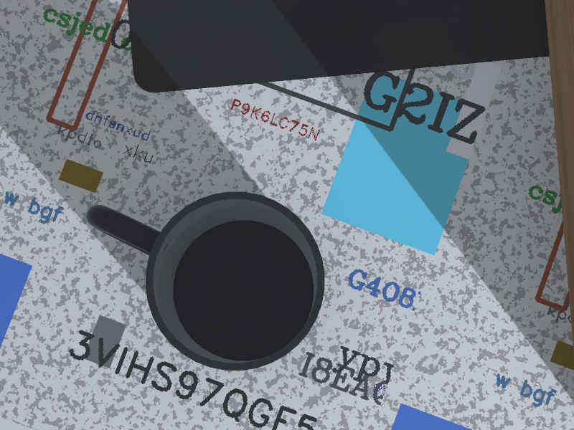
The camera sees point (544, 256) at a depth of 0.620 m.
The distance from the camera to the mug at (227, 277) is 0.616 m.
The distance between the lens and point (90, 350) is 0.617 m.
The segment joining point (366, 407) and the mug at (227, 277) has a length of 0.088 m.
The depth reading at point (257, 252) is 0.617 m.
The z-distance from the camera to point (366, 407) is 0.614 m.
